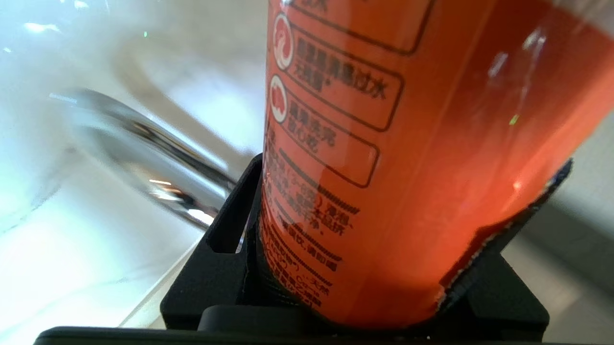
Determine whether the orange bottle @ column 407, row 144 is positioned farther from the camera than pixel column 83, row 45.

No.

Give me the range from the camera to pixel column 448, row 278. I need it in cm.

It's roughly 6.2 centimeters from the lens.

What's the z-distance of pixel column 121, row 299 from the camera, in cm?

The depth is 48.4 centimeters.

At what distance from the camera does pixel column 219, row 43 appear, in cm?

35.8 centimeters from the camera.

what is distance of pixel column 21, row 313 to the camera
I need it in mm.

Estimated at 411 millimeters.

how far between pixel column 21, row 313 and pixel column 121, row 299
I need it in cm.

They're about 11.5 centimeters apart.

